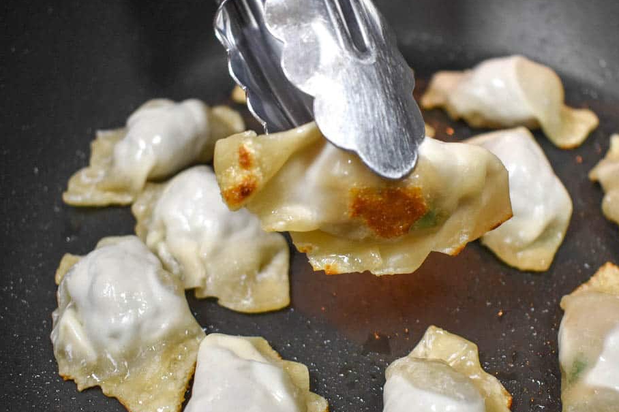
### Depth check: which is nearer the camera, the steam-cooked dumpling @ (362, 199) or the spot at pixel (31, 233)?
the steam-cooked dumpling @ (362, 199)

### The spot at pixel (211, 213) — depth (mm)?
359 millimetres

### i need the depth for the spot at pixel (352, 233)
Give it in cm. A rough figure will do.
32 centimetres

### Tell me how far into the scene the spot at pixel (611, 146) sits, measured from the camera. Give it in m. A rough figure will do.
0.40 metres

